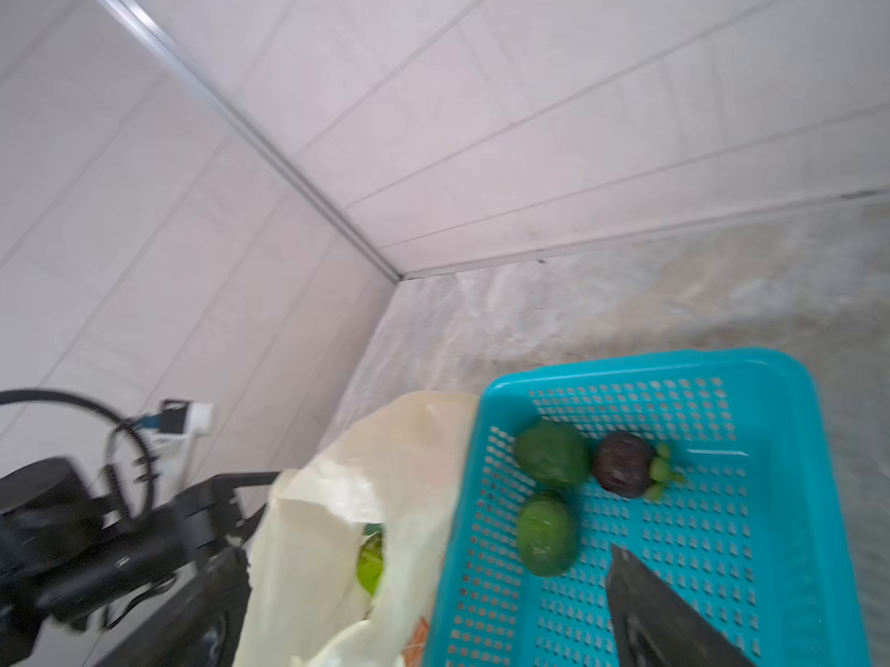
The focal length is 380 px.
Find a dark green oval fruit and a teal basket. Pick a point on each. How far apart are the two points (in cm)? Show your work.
Dark green oval fruit: pixel (551, 445), depth ≈ 38.0 cm
Teal basket: pixel (743, 541), depth ≈ 30.1 cm
Difference across the image ≈ 13.8 cm
Depth difference = 38.0 − 30.1 = 7.9 cm
Straight-line distance = √(difference across the image² + depth difference²) = √(13.8² + 7.9²) = 15.9 cm
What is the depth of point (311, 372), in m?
0.823
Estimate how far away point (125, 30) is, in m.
0.611
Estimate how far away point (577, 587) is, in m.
0.360
